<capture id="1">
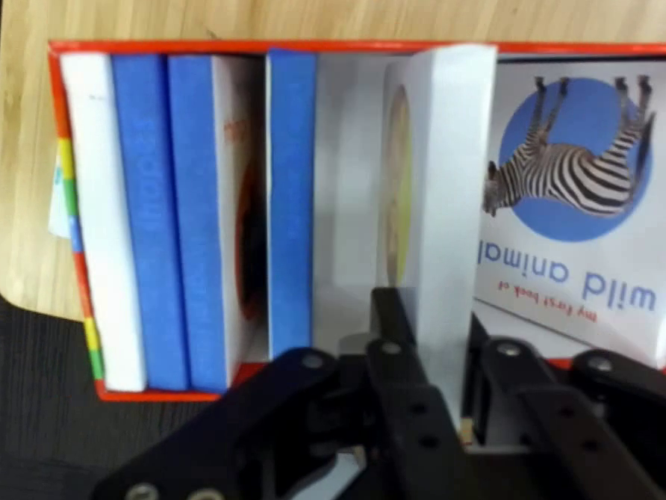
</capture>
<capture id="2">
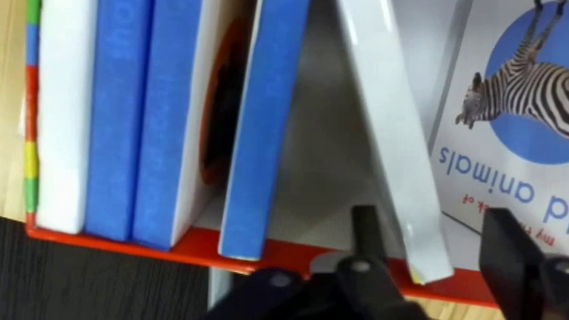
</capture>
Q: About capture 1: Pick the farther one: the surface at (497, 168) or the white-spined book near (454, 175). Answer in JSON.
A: {"estimate": "surface at (497, 168)"}
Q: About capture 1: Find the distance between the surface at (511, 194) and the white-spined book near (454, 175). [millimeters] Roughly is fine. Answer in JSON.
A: {"estimate_mm": 104}
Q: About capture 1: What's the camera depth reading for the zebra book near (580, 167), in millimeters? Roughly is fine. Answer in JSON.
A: {"estimate_mm": 194}
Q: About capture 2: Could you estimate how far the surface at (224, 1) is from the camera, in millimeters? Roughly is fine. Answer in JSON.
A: {"estimate_mm": 159}
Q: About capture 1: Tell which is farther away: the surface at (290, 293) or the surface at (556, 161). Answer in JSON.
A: {"estimate": "surface at (556, 161)"}
